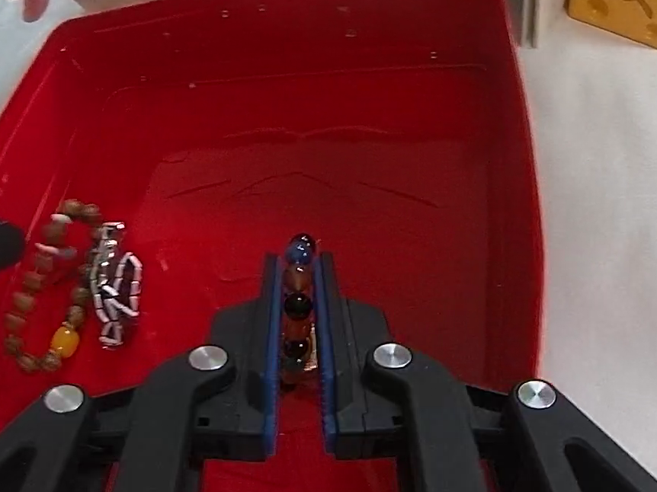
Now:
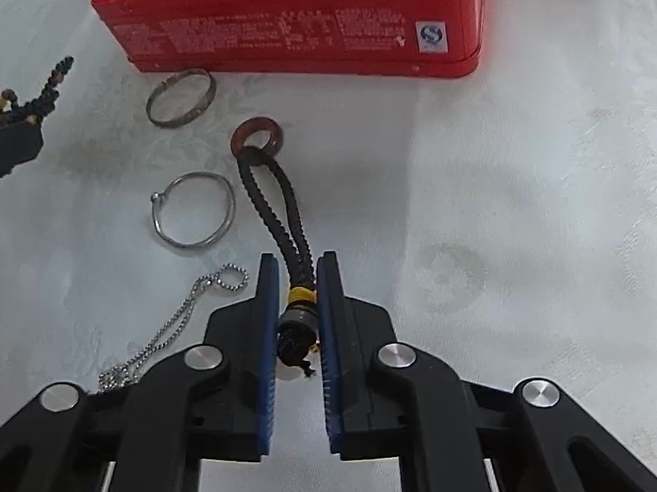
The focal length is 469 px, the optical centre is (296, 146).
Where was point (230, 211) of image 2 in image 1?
out of view
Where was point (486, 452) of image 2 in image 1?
on the gripper
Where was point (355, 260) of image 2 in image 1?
out of view
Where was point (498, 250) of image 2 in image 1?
out of view
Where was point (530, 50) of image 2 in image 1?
out of view
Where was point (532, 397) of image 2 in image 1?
on the gripper
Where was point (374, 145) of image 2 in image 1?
out of view
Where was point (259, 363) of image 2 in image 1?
on the gripper
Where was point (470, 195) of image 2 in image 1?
out of view
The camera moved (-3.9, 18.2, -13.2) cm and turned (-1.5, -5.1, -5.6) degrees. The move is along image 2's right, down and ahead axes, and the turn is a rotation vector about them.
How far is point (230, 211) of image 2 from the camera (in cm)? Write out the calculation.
Same point in image 1: out of view, so can't triangulate
Estimated depth ~ 23.2 cm
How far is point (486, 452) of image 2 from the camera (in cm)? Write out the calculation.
Same point in image 1: it moves with the camera, so can't triangulate
Estimated depth ~ 6.0 cm
